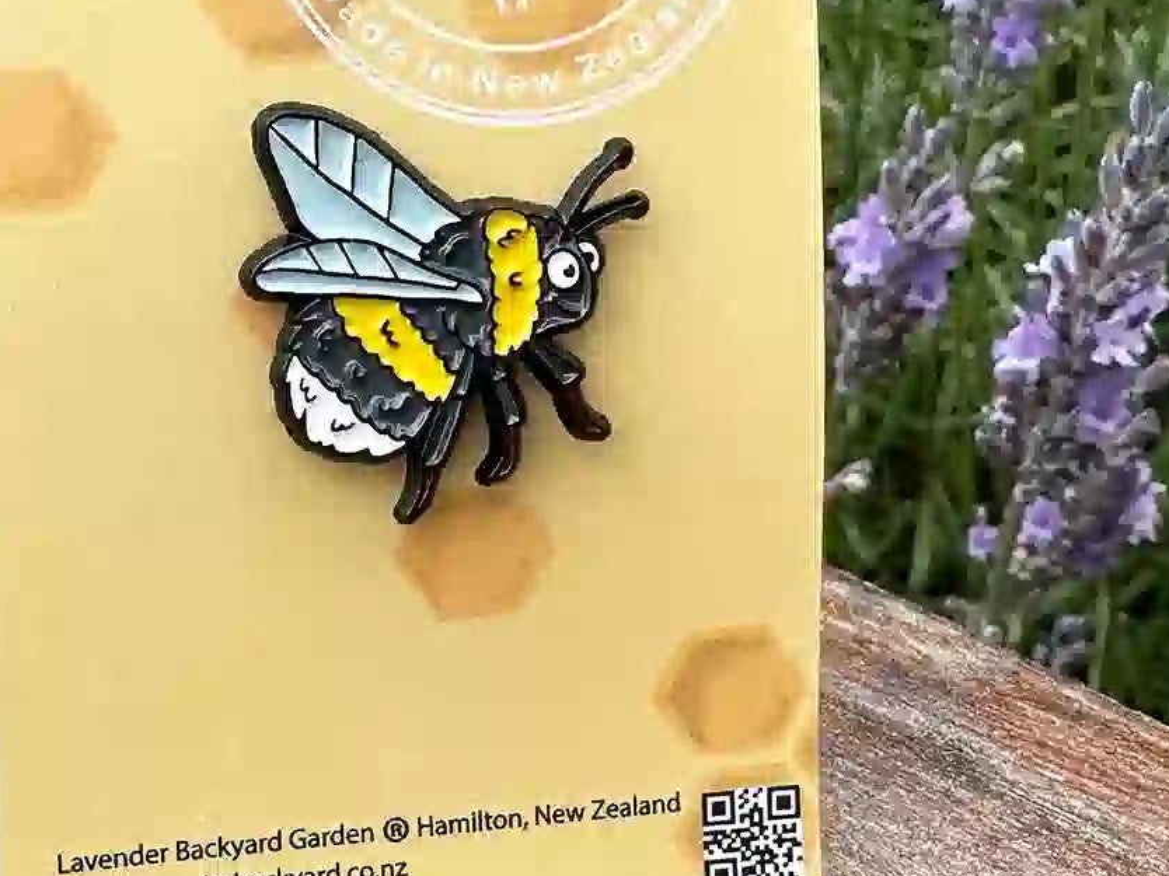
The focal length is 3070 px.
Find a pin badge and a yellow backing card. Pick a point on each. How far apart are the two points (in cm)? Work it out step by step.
Pin badge: at (424, 302), depth ≈ 20.2 cm
Yellow backing card: at (480, 13), depth ≈ 20.3 cm
Gap across the image ≈ 1.9 cm
Depth gap = 20.3 - 20.2 = 0.1 cm
Total distance = sqrt(gap across the image^2 + depth gap^2) = sqrt(1.9^2 + 0.1^2) = 1.9 cm
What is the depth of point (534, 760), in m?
0.210
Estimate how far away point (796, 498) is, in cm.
21.2
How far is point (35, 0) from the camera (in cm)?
19.8
